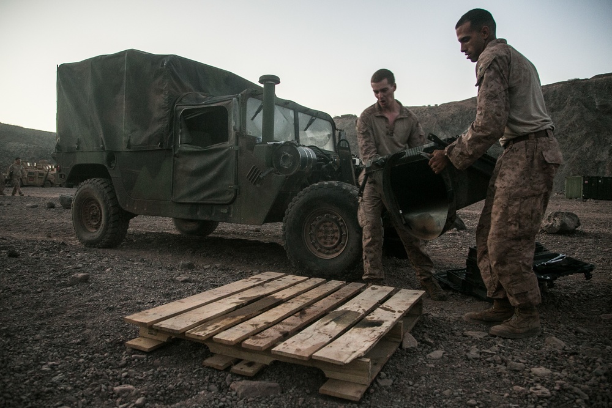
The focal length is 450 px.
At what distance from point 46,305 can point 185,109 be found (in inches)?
105

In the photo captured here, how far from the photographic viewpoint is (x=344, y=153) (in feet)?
16.5

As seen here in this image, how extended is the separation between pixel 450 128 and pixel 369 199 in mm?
25823

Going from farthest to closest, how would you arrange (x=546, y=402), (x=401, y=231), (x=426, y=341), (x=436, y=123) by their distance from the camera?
(x=436, y=123) > (x=401, y=231) > (x=426, y=341) > (x=546, y=402)

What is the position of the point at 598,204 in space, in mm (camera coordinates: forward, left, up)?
(14500, -9519, 0)

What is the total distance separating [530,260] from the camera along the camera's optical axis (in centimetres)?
262

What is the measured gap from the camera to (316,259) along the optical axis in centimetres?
405

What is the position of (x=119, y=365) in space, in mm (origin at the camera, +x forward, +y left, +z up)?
(2225, 931, -807)

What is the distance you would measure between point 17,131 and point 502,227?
52.7 meters

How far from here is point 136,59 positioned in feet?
17.9

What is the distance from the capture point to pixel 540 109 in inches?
106

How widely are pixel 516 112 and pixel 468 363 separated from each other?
148 cm

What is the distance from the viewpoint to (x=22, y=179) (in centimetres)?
2202

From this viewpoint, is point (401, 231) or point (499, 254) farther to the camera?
point (401, 231)

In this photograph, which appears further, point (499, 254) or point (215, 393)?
point (499, 254)

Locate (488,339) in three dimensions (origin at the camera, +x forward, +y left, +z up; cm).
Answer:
(266, -109, -81)

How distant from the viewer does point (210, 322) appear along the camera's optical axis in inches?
95.0

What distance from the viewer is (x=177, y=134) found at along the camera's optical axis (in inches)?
200

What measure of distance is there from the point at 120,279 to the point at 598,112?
88.8 feet

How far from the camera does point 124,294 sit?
11.4 ft

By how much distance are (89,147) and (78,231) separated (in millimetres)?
1125

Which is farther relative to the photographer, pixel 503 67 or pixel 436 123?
pixel 436 123

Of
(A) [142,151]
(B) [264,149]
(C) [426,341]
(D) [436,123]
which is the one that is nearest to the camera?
(C) [426,341]
